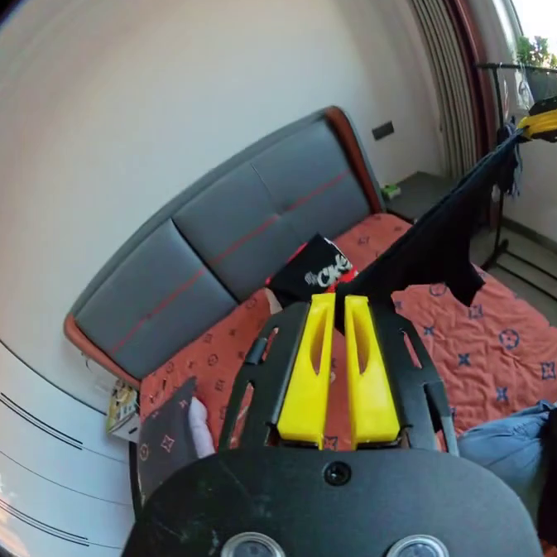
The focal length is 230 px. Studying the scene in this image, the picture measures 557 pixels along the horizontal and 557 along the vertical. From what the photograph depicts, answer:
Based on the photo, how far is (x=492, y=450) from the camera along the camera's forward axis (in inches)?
9.68

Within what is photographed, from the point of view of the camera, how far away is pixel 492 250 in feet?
3.667

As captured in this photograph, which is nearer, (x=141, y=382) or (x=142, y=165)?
(x=142, y=165)

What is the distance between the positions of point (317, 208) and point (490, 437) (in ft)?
3.673

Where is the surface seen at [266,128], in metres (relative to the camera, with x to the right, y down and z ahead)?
(-0.090, -0.738, 1.038)

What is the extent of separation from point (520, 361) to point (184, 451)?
117.0 centimetres

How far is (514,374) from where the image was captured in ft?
1.282

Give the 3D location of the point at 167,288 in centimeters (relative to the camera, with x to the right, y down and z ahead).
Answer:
(-56.4, 4.3, 112.9)

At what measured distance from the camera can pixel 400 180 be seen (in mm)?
1352

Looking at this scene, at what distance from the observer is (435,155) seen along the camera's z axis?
129.2cm

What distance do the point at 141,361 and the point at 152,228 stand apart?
787mm

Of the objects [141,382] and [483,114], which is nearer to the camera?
[483,114]

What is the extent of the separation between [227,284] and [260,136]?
0.761 metres

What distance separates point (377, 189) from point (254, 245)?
2.355 ft

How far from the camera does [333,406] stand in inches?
25.55

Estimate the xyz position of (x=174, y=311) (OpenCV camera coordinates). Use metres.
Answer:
(-0.557, 0.165, 1.182)

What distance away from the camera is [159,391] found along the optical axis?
1156mm

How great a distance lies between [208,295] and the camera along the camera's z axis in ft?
3.932

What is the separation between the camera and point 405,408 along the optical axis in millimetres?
57

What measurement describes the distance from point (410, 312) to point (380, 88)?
50.68 inches
